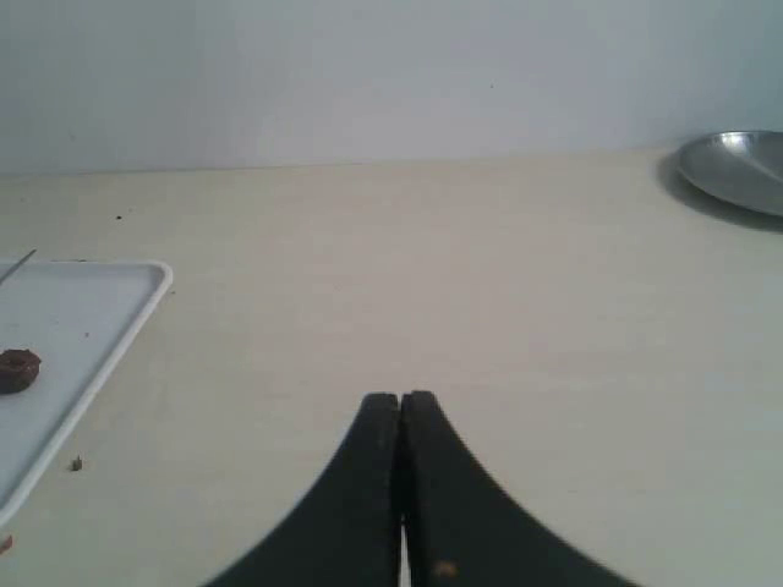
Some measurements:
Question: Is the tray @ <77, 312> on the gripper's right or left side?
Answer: left

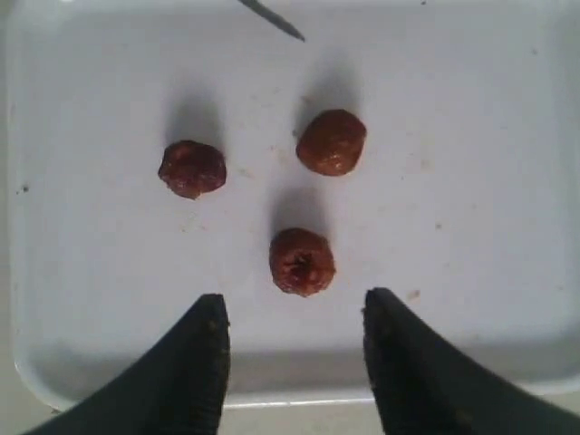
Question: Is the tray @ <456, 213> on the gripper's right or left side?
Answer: right

